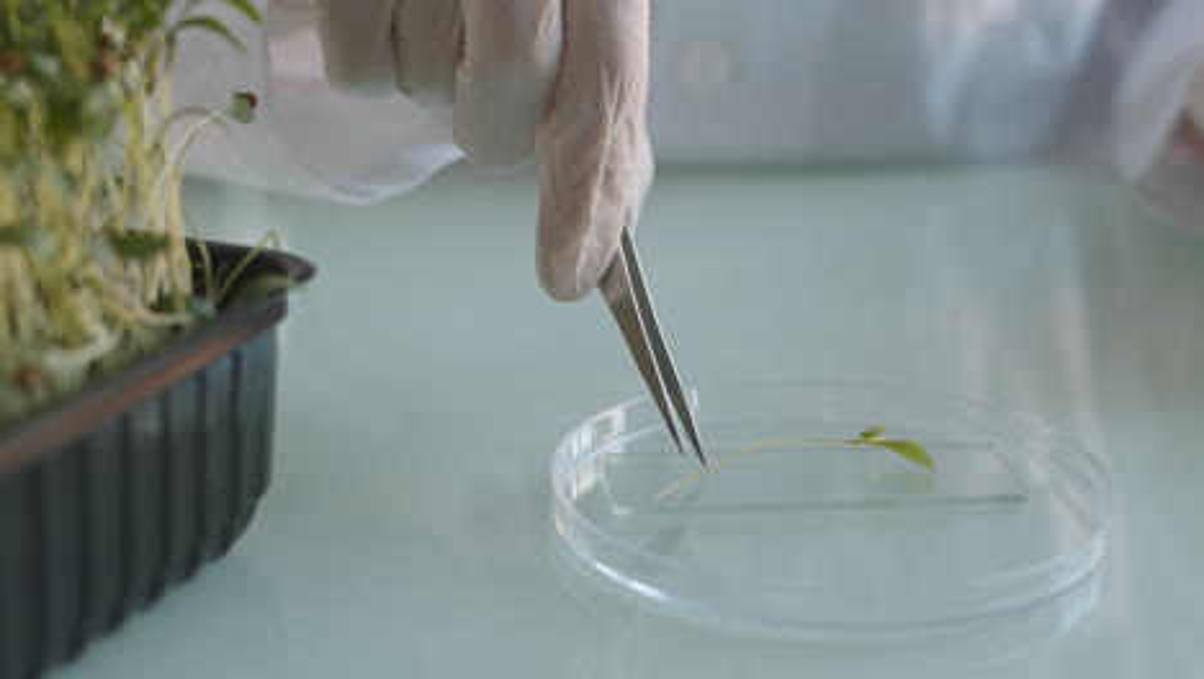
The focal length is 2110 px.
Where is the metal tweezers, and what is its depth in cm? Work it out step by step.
Location: (649, 340)
Edge pixels: (623, 227), (703, 464)
Apparent size = √((703 - 623)² + (464 - 227)²) = 250 px
True size ≈ 4.5 cm
Depth = focal length × true size / apparent size = 2110 × 4.5 / 250 = 38.0 cm
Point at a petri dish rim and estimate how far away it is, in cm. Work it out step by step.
Location: (1014, 423)
Edge pixels: (556, 495), (1107, 505)
Apparent size = √((1107 - 556)² + (505 - 495)²) = 551 px
True size ≈ 10.0 cm
Depth = focal length × true size / apparent size = 2110 × 10.0 / 551 = 38.3 cm
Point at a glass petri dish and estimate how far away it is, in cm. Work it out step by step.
Location: (834, 513)
Edge pixels: (556, 502), (1107, 518)
Apparent size = √((1107 - 556)² + (518 - 502)²) = 551 px
True size ≈ 9.8 cm
Depth = focal length × true size / apparent size = 2110 × 9.8 / 551 = 37.5 cm
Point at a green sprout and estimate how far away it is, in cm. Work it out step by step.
Location: (863, 438)
Edge pixels: (657, 495), (922, 446)
Apparent size = √((922 - 657)² + (495 - 446)²) = 269 px
True size ≈ 4.9 cm
Depth = focal length × true size / apparent size = 2110 × 4.9 / 269 = 38.4 cm
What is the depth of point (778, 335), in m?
0.460
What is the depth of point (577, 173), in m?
0.373
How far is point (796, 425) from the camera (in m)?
0.414
